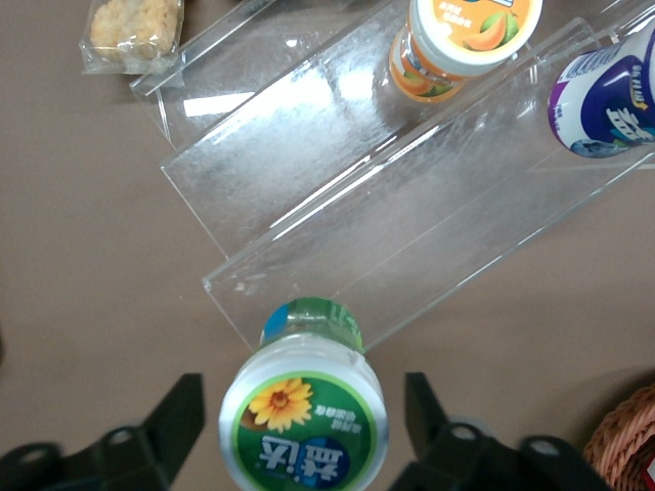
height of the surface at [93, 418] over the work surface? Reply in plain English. Relative to the work surface, the height of the surface at [93, 418] is 0 mm.
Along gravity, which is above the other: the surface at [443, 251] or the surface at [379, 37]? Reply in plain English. Of the surface at [443, 251] and the surface at [379, 37], the surface at [443, 251] is higher.
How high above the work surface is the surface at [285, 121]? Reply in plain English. Measured up from the work surface, the surface at [285, 121] is at 81 mm.
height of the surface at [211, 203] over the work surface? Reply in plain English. Measured up from the work surface, the surface at [211, 203] is at 82 mm.
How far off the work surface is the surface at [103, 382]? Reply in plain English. The surface at [103, 382] is 0 mm above the work surface.
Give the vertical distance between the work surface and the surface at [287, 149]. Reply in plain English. Relative to the work surface, the height of the surface at [287, 149] is 80 mm.
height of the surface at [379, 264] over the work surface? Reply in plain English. Relative to the work surface, the height of the surface at [379, 264] is 142 mm.
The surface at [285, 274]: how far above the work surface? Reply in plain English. Relative to the work surface, the height of the surface at [285, 274] is 143 mm.
